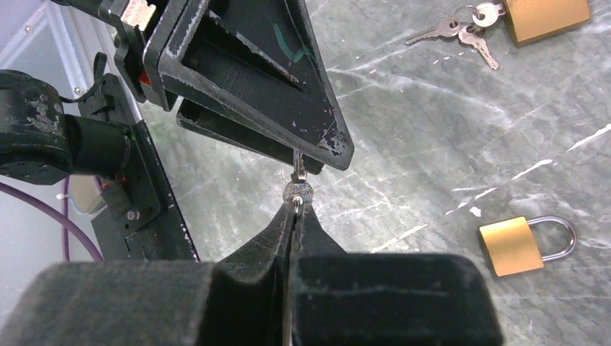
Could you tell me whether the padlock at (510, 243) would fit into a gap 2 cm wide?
no
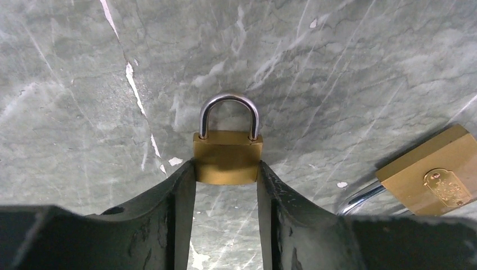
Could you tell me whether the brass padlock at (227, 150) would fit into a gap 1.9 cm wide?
no
